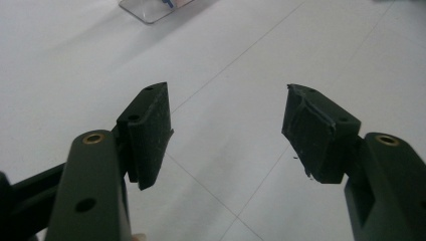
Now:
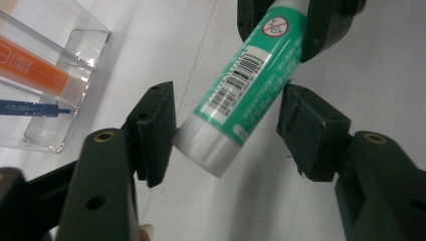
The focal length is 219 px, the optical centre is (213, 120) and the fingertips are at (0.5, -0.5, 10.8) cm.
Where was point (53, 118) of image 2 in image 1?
[157, 3]
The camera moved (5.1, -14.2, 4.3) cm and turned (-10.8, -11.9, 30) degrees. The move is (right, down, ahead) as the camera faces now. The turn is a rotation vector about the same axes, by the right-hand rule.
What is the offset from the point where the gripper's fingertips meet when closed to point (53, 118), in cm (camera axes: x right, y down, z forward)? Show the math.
Same point in image 1: (157, 3)
Lens distortion: small
With the camera's turn undone = (157, 3) rotated by (10.8, 11.9, -30) degrees = (135, -9)
Disparity in y = -9 - 118 = -127 px
Pixels from centre = -9 - 120 = -129 px
Depth = (focal length * move down - pixels from centre * move ahead) / disparity = (219 * (-14.2) - (-129) * 4.3) / (-127) = (-3109.8 - (-554.7)) / (-127) = -2555.1 / (-127) = 20.1 cm
Right of the camera = (x - centre x) * depth / focal length = (53 - 213) * 20.1 / 219 = -14.7 cm
Down from the camera = (y - centre y) * depth / focal length = (118 - 120) * 20.1 / 219 = -0.2 cm
From the fingertips = (right, down, depth) - fingertips = (-14.7, -0.2, 20.1) - (0.5, -0.5, 10.8) = (-15.2, 0.3, 9.3) cm
If I closed now, would that point be between the fingertips? no
